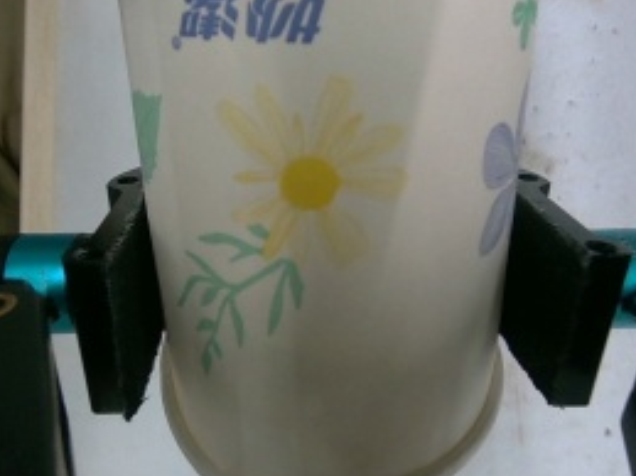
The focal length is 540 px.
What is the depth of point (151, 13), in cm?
6.8
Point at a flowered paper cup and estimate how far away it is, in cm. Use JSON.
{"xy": [327, 50], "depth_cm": 6.3}
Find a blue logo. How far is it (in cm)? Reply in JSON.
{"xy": [281, 15], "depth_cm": 6.2}
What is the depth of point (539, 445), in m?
0.19
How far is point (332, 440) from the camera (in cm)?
8.4
